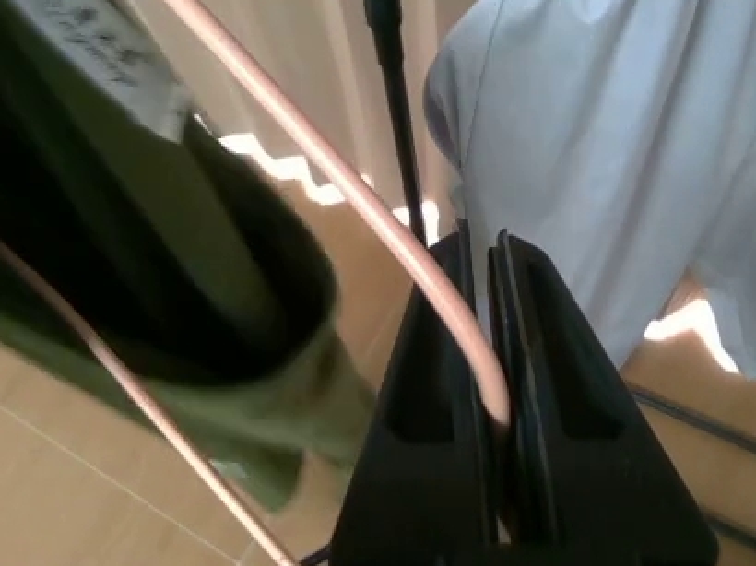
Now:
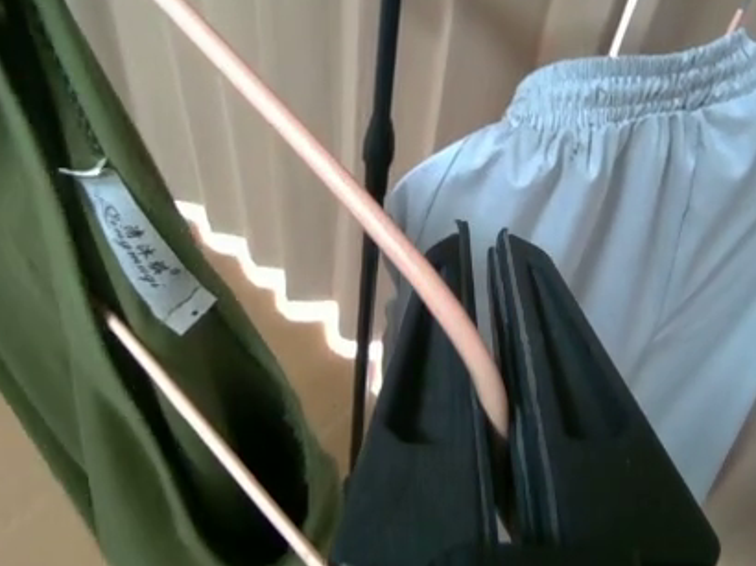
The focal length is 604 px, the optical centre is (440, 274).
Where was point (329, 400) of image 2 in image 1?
[389, 276]
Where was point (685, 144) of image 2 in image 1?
out of view
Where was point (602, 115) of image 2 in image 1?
out of view
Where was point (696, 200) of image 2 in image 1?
out of view
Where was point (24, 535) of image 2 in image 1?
[158, 468]
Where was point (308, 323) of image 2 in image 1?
[345, 204]
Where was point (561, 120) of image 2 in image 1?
out of view
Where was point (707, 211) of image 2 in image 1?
out of view
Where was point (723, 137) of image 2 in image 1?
out of view
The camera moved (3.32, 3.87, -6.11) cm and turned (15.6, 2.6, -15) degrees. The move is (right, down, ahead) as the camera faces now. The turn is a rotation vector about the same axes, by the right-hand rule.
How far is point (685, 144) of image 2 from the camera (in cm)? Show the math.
Match in image 1: out of view, so can't triangulate
Depth by eye: about 42.5 cm
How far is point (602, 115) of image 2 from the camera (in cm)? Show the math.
Match in image 1: out of view, so can't triangulate
Depth by eye: about 39.3 cm
